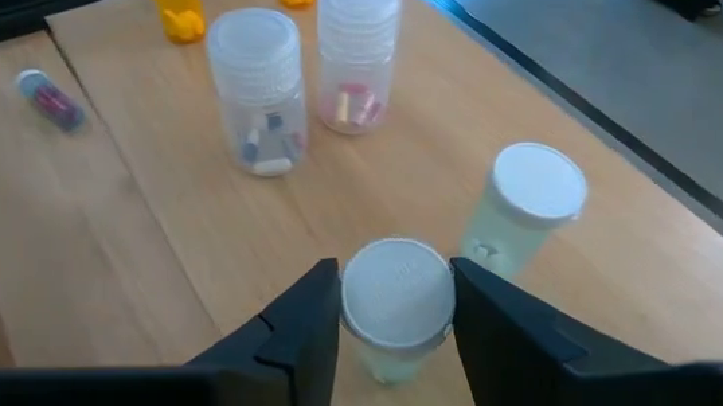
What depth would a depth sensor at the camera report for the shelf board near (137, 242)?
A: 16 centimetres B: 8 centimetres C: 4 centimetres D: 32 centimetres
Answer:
D
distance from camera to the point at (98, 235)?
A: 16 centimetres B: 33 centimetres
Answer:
B
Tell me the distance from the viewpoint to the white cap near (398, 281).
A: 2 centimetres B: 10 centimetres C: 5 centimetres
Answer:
B
